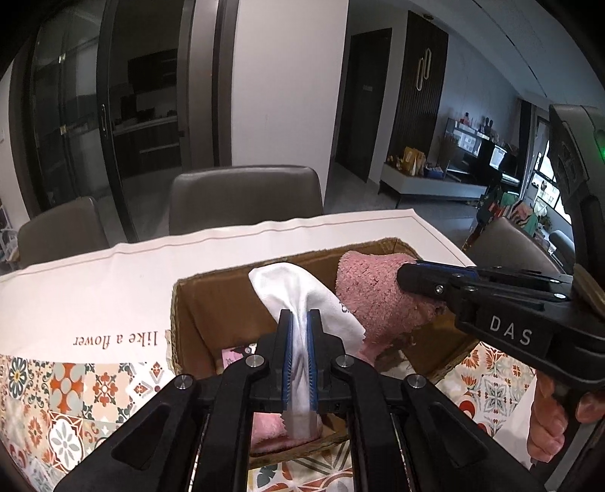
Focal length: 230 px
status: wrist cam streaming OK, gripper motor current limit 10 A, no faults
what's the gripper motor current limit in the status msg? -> 10 A
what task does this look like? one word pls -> Sorting
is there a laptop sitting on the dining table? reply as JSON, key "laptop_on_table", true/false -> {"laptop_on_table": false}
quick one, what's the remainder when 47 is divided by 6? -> The remainder is 5.
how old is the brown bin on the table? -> I can't tell its age from the photo.
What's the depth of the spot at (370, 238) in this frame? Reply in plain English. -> From the lens, the spot at (370, 238) is about 20.1 inches away.
